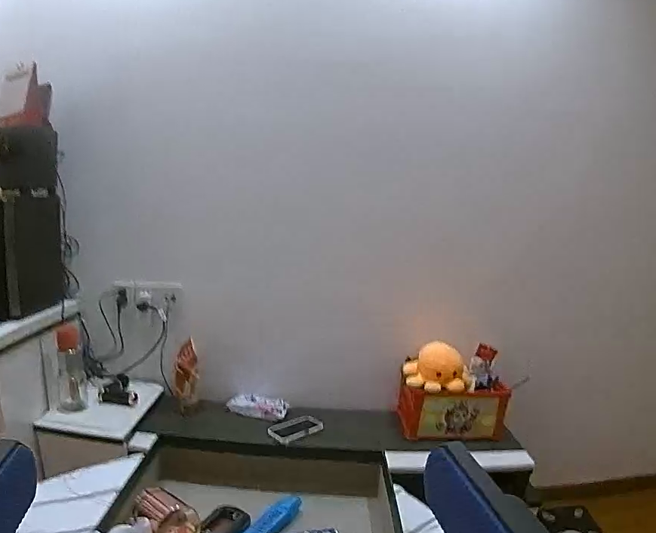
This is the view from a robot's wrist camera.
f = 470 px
Could you estimate how far the spot at pixel (7, 372) is from the camera? (in m) No need to be exact. Reply in plain English.
=> In this image, the depth of the spot at pixel (7, 372) is roughly 1.0 m.
Could you estimate how far the spot at pixel (291, 485) is from the camera? (in m) No need to be exact. Reply in plain English.
=> In this image, the depth of the spot at pixel (291, 485) is roughly 0.5 m.
Could you estimate how far the spot at pixel (278, 356) is from the camera? (in m) No need to be exact. Reply in plain English.
=> In this image, the depth of the spot at pixel (278, 356) is roughly 1.5 m.
Could you estimate how far the spot at pixel (533, 405) is from the camera? (in m) No need to be exact. Reply in plain English.
=> In this image, the depth of the spot at pixel (533, 405) is roughly 1.5 m.
Could you estimate how far the spot at pixel (111, 317) is from the camera? (in m) No need to be exact. Reply in plain English.
=> In this image, the depth of the spot at pixel (111, 317) is roughly 1.4 m.
Could you estimate how far the spot at pixel (402, 50) is from the camera? (in m) No need to be exact. Reply in plain English.
=> In this image, the depth of the spot at pixel (402, 50) is roughly 1.4 m.
